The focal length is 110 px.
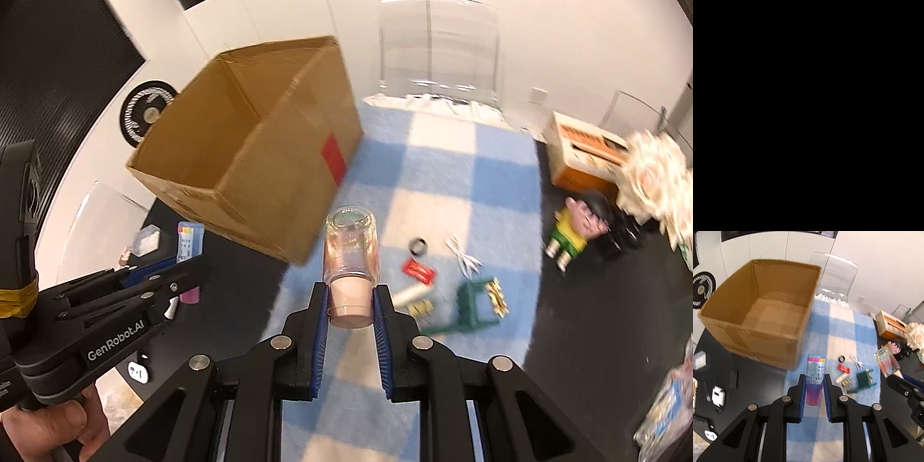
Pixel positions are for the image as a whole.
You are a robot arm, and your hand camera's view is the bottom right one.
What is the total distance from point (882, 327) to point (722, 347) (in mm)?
761

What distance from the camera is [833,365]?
394 millimetres

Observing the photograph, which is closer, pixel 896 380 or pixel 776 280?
pixel 896 380

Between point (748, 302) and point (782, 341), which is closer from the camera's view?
point (782, 341)

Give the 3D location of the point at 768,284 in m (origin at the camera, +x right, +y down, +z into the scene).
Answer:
(-0.174, -0.262, 0.400)

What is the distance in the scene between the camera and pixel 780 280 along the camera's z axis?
37.4cm

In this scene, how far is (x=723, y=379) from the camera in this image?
304 mm

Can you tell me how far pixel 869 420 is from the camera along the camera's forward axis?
0.060 m

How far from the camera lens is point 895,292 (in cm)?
95.7

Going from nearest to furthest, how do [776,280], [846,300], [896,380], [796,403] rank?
[796,403] → [896,380] → [776,280] → [846,300]

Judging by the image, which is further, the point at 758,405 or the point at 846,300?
the point at 846,300

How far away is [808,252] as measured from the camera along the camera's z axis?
0.796 meters

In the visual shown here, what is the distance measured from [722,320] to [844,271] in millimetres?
1072

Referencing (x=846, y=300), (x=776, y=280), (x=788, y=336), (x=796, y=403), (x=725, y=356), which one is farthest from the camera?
(x=846, y=300)

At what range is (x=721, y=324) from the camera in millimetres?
165

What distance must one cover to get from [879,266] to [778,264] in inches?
43.05

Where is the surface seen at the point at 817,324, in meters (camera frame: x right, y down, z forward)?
(0.038, -0.090, 0.456)

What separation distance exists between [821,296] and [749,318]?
749 millimetres

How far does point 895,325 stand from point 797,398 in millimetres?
662

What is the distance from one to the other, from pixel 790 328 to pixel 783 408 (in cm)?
36.9

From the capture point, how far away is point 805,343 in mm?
411

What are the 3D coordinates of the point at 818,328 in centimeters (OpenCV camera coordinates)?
(4.1, -7.4, 44.9)

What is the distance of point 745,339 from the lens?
19.9 centimetres
